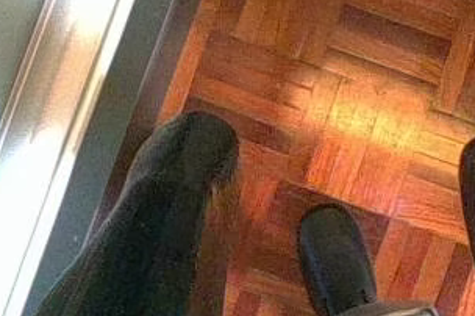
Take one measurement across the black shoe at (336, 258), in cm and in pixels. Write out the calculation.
Physical size ≈ 6.5 cm
Opposite edges: (302, 271), (364, 248)
Size in pixels = √((364 - 302)² + (271 - 248)²) = 66 px
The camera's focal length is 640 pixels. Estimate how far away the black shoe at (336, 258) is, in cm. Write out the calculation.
Distance from the camera = focal length · physical size / size in pixels = 640 · 6.5 / 66 = 63.0 cm
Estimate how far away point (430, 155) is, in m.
0.678
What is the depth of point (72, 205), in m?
0.583
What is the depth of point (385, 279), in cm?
67.0
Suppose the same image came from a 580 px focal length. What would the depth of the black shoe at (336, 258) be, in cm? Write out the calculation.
Distance from the camera = focal length · physical size / size in pixels = 580 · 6.5 / 66 = 57.1 cm
